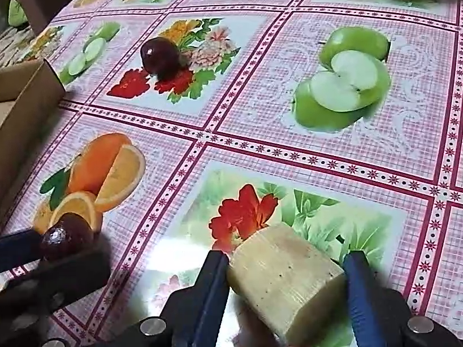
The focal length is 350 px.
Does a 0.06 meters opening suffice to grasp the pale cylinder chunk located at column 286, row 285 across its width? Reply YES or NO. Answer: YES
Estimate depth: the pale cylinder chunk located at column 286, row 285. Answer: Looks like 105 millimeters.
